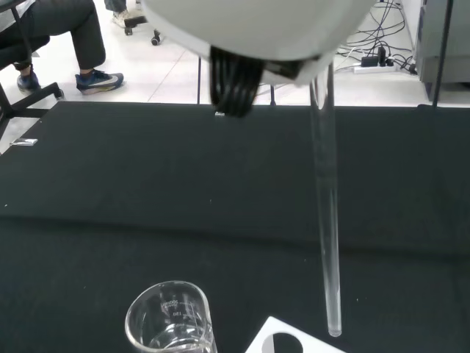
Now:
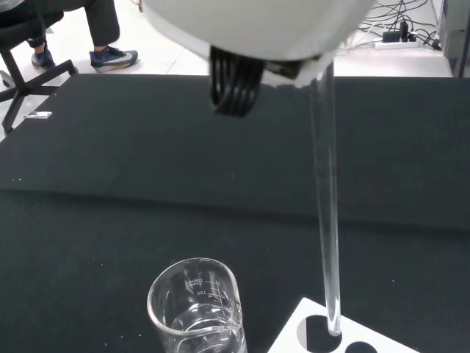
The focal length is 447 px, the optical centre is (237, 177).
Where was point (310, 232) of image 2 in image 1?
[281, 255]
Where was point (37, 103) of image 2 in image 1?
[22, 127]
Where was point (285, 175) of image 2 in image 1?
[260, 200]
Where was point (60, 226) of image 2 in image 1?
[44, 251]
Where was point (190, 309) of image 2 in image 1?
[166, 330]
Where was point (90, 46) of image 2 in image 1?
[76, 69]
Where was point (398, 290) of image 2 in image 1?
[361, 309]
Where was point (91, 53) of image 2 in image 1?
[77, 76]
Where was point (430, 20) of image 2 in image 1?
[407, 46]
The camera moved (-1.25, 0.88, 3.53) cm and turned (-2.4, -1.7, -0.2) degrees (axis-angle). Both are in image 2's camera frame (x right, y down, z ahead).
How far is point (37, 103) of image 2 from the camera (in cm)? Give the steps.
In image 1: (22, 127)
Lens distortion: small
Corrected for the turn = (22, 127) rotated by (2.4, 1.7, 0.2) degrees = (37, 108)
Shift in y = 108 - 103 = 5 px, too small to triangulate
Depth by eye ≈ 230.1 cm
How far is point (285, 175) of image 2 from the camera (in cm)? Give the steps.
In image 1: (260, 200)
Lens distortion: small
Corrected for the turn = (260, 200) rotated by (2.4, 1.7, 0.2) degrees = (273, 181)
Shift in x = 273 - 285 = -12 px
Pixels from centre = 273 - 237 = 36 px
Depth = (focal length · move right - pixels from centre · move ahead) / shift = (447 · (-1.25) - 36 · 3.53) / (-12) = (-558.75 - 127.08) / (-12) = -685.83 / (-12) = 57.2 cm
